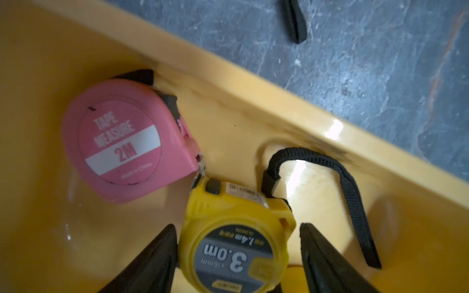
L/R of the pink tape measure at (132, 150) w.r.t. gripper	left
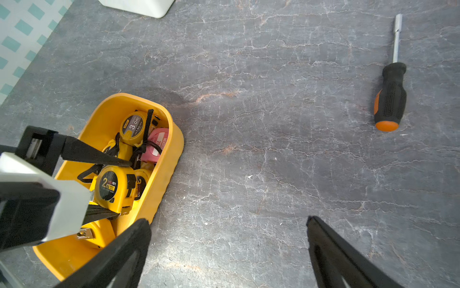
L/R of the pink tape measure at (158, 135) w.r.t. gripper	left
